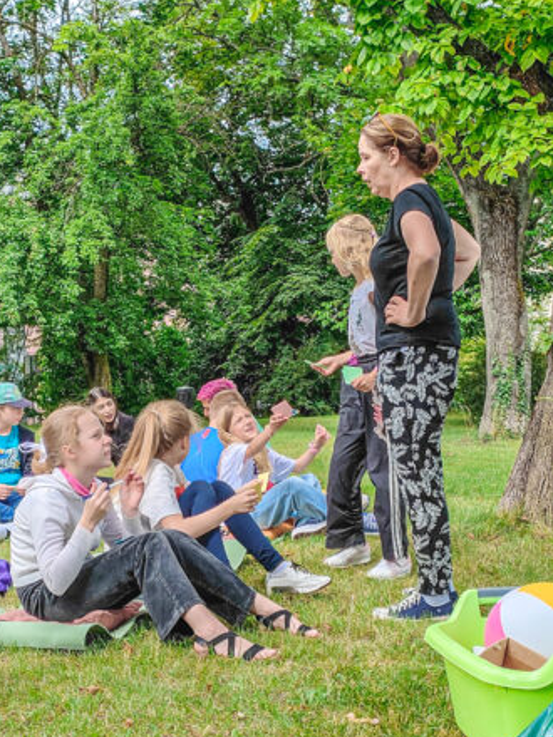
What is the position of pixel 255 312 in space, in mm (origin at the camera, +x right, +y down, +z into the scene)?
(-513, -1156, 20495)

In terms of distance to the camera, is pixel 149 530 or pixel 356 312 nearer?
pixel 149 530

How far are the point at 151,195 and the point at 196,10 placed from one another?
6022 millimetres

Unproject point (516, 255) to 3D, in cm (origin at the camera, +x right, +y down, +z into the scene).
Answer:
(359, -164, 1483)

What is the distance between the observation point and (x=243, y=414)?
6722 millimetres

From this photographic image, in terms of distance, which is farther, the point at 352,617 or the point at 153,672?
the point at 352,617

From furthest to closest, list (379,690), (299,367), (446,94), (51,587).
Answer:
(299,367) > (446,94) > (51,587) > (379,690)

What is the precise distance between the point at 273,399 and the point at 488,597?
16486 mm

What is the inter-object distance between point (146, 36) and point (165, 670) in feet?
51.3

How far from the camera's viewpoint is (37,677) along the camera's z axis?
12.0 feet

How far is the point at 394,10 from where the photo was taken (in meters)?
6.66

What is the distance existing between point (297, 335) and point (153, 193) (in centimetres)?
506

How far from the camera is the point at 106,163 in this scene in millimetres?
16671

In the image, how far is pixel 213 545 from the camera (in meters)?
5.07

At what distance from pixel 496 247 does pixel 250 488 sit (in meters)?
10.6

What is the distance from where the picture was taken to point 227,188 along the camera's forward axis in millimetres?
23108

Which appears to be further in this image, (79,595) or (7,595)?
(7,595)

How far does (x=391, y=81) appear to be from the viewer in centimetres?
740

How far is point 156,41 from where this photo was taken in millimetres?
17647

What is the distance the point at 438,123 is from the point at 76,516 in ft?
13.2

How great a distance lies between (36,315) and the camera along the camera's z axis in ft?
52.3

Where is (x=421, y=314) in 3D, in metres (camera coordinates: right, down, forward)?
(0.64, -0.23, 4.35)

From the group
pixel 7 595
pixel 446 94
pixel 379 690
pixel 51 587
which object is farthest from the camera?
pixel 446 94
